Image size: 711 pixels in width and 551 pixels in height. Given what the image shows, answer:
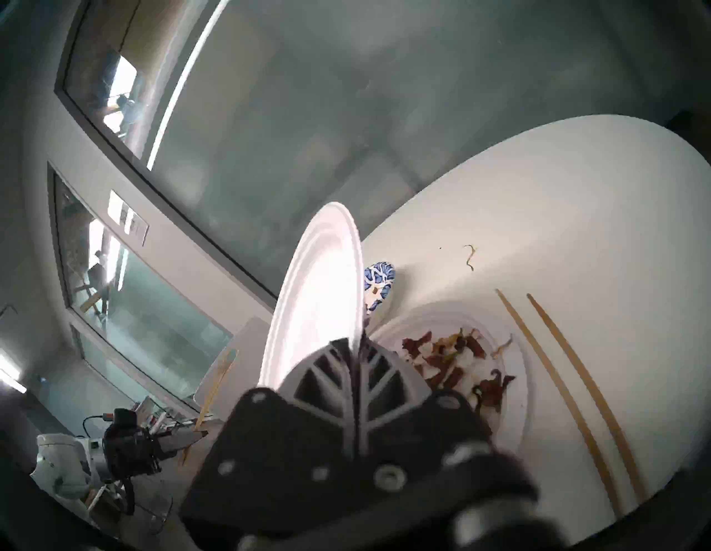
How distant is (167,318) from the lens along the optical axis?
202.7 cm

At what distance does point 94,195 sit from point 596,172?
204.5 cm

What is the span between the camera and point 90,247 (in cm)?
194.4

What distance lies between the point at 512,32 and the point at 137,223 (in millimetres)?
1762

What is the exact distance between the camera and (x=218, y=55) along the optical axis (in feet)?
2.58

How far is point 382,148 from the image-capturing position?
2.792 ft

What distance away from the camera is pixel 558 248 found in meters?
0.26

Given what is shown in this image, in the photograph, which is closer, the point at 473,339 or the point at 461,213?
the point at 473,339

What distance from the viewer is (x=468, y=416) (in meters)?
0.07

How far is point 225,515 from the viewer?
4.0 cm

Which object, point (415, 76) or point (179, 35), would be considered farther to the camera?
point (179, 35)

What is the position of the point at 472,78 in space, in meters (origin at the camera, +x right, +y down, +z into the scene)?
(0.326, -0.517, 0.661)

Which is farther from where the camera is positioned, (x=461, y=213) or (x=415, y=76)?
(x=415, y=76)

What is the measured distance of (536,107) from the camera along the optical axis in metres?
0.65

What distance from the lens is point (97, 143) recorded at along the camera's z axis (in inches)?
42.20

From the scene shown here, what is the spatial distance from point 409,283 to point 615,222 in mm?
293

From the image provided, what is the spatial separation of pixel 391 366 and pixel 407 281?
0.38m

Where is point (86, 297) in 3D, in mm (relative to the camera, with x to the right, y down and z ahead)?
(-3109, 338, 2635)

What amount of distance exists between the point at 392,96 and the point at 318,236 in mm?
712

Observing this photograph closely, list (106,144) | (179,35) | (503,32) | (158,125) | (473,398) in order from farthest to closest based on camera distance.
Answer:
(106,144)
(158,125)
(179,35)
(503,32)
(473,398)

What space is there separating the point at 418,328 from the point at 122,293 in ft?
8.80

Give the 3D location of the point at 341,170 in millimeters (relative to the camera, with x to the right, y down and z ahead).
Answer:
(-37, -345, 931)

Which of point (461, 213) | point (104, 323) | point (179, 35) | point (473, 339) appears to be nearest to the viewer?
point (473, 339)
